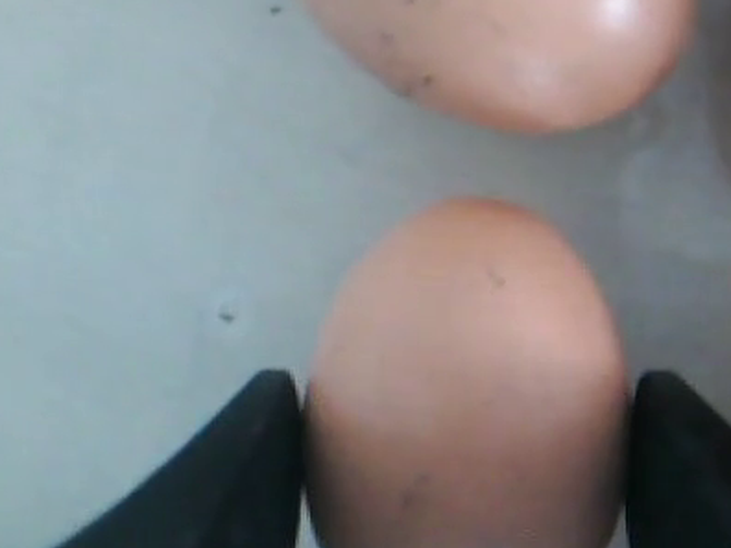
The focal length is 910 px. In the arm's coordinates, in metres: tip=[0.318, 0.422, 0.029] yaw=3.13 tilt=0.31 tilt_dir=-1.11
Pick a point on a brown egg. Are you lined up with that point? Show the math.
Brown egg: at (469, 388)
Going straight down, the gripper lands at: (468, 435)
Gap right in the image ~ 0.003 m
Gap up in the image ~ 0.012 m
Image right, in the arm's axes = (cos(yaw), sin(yaw)) = (cos(3.13), sin(3.13)) = (-1.000, 0.012)
Image up, in the arm's axes = (-sin(yaw), cos(yaw)) = (-0.012, -1.000)
Move = gap right * image right + gap up * image up = 0.003 * (-1.000, 0.012) + 0.012 * (-0.012, -1.000) = (-0.003, -0.012) m
New position = tip + move = (0.318, 0.422) + (-0.003, -0.012) = (0.315, 0.410) m
Distance to move = sqrt((-0.003)**2 + (-0.012)**2) = 0.012 m
Lined up (within 0.02 m)? 0.012 < 0.02, so yes
